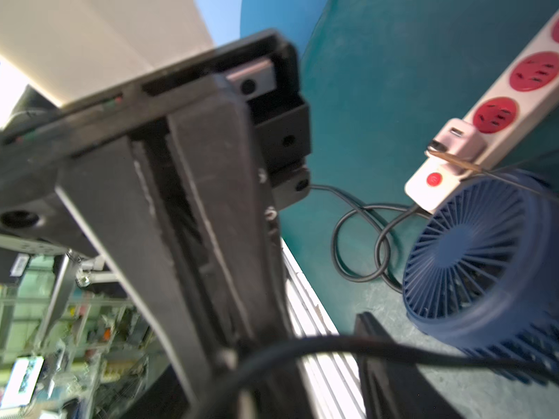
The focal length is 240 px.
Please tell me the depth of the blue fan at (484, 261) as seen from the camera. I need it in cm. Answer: Estimated at 16.0 centimeters.
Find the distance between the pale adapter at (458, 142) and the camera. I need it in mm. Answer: The camera is 221 millimeters from the pale adapter at (458, 142).
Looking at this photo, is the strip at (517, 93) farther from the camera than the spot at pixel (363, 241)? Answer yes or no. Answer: no
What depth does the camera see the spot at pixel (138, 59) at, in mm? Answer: 57 millimeters.
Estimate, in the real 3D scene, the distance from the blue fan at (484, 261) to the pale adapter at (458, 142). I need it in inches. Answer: About 4.5 inches.
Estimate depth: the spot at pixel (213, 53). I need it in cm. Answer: The depth is 6.3 centimeters.
